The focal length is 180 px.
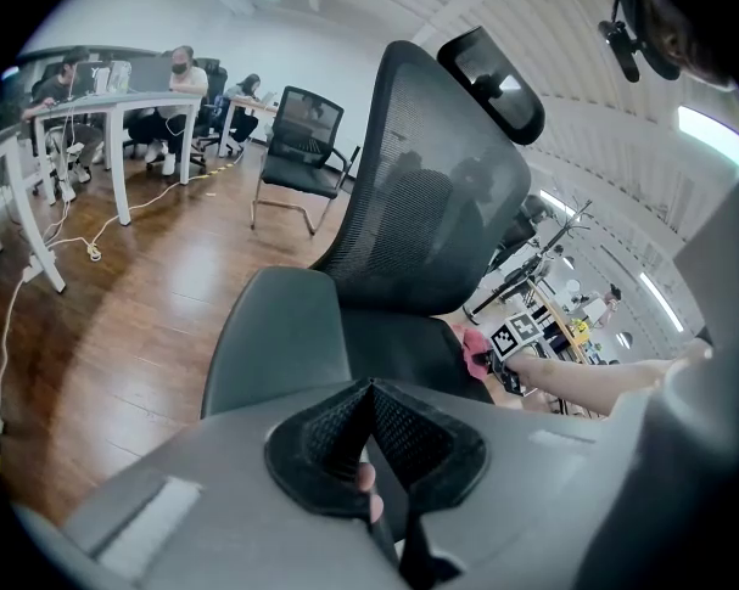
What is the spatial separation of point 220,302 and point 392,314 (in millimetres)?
740

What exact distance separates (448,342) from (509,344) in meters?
0.195

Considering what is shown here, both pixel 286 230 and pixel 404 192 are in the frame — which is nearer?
pixel 404 192

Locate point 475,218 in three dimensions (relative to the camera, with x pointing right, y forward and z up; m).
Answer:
(0.218, 0.334, 0.158)

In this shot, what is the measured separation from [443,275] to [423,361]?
203 mm

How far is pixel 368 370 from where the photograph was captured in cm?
32.8

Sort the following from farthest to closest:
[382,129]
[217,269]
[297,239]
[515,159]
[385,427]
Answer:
[297,239] → [217,269] → [515,159] → [382,129] → [385,427]

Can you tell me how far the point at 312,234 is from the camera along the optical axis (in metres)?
1.286

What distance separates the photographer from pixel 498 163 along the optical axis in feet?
0.909

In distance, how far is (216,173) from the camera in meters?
1.252

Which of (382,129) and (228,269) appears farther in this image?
(228,269)

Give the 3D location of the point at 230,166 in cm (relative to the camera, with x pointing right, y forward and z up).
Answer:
(-148.6, 144.5, 139.4)

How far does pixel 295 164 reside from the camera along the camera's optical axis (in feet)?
3.351

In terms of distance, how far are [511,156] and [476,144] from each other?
0.117 m

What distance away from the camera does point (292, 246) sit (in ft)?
3.649

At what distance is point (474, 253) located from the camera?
0.389 meters

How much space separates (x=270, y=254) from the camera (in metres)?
0.977
